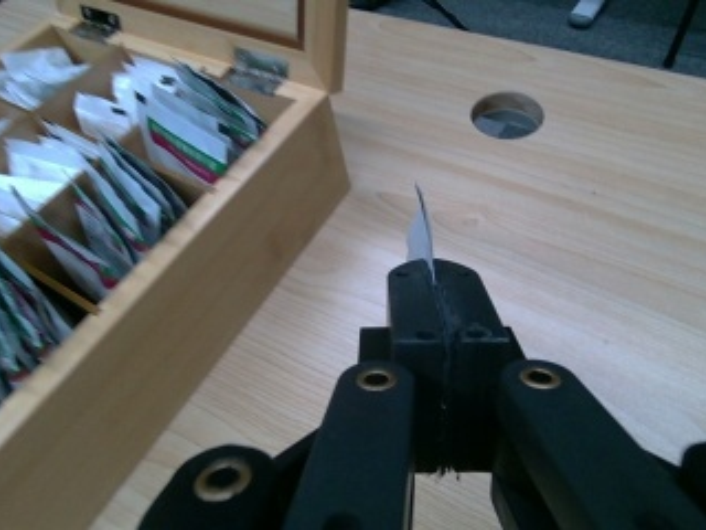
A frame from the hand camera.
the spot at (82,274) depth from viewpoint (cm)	22.0
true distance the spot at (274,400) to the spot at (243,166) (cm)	11.4
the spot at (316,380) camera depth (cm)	24.3
